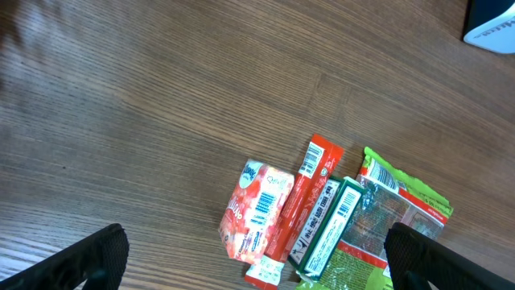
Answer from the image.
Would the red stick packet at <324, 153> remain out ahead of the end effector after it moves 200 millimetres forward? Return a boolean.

false

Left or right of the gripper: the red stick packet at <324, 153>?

right

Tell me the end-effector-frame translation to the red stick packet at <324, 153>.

65 millimetres right, then 46 millimetres down, then 154 millimetres forward

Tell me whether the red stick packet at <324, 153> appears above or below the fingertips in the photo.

above

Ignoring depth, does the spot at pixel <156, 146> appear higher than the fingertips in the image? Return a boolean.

true

